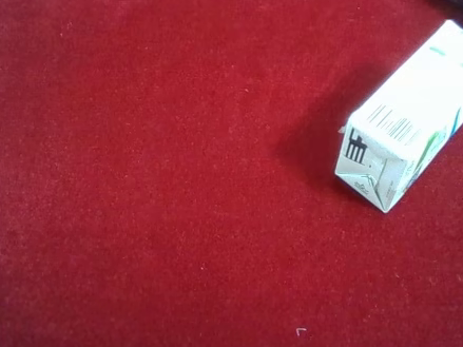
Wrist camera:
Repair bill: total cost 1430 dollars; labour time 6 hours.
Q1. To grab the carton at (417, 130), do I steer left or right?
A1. right

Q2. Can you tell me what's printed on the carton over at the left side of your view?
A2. The carton is actually at the right side of my view, and it has a barcode and other dark markings on it.

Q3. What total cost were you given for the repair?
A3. 1430 dollars.

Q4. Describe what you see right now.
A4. I see a mostly white carton with a barcode lying on a plain red, fabric-like surface, with a bit of something dark in the top right corner.

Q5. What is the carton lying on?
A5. On a red, fabric-like surface.

